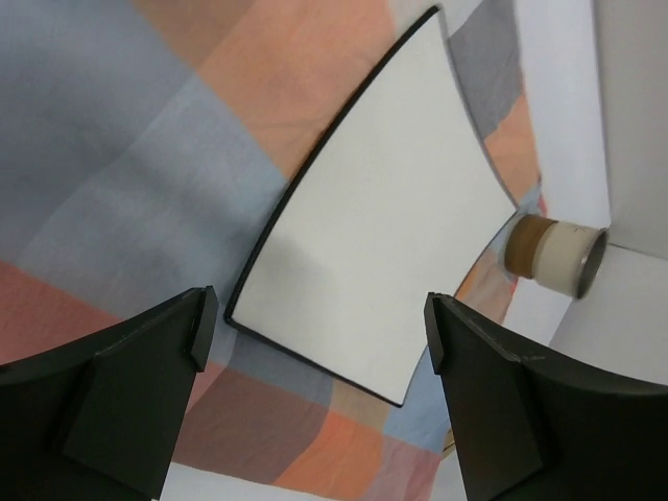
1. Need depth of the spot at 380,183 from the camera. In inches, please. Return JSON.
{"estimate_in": 10.3}
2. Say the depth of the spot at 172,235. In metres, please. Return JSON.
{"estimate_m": 0.184}
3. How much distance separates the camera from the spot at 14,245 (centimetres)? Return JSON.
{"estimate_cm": 14.7}
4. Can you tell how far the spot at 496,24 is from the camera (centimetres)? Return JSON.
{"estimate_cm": 27.6}
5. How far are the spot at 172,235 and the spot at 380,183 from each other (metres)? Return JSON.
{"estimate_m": 0.133}
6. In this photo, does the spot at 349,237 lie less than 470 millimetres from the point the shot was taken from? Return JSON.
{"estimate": true}
